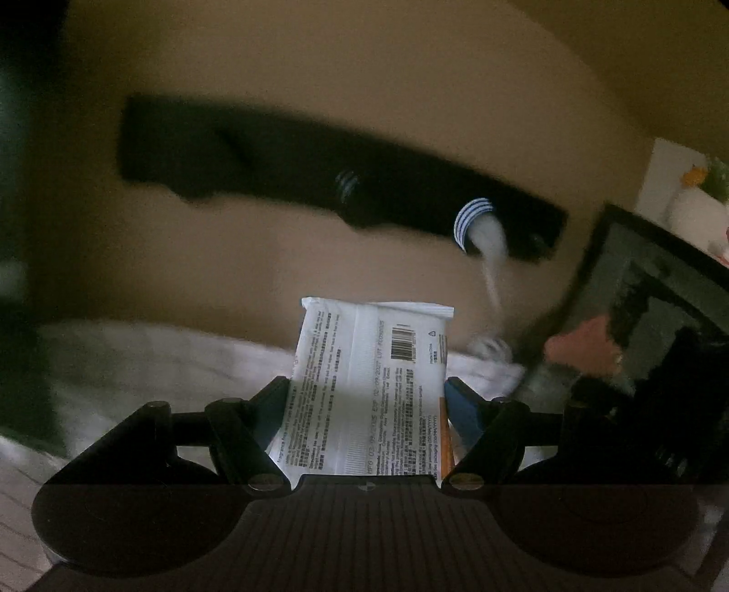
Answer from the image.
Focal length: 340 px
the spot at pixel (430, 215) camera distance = 13 inches.
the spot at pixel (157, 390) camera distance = 12 inches.
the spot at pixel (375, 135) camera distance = 11 inches.
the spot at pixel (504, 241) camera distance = 12 inches.
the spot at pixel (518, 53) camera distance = 10 inches.
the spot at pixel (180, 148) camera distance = 9 inches.
